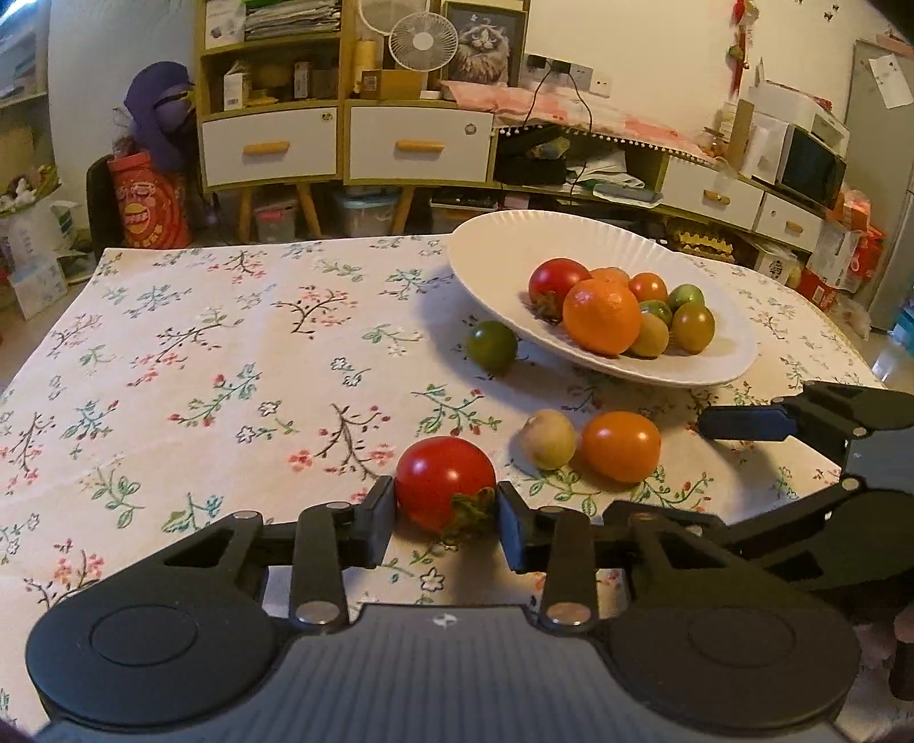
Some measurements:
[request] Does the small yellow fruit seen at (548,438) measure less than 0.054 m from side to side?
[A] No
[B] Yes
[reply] B
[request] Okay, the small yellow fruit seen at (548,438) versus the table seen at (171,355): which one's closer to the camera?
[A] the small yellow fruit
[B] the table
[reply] A
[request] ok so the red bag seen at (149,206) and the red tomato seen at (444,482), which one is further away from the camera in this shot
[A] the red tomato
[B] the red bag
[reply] B
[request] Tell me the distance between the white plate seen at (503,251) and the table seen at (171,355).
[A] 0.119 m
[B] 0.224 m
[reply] B
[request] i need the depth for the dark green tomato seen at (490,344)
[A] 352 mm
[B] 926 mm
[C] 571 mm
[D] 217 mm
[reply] D
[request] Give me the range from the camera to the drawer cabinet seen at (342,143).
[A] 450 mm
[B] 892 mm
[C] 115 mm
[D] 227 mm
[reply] B
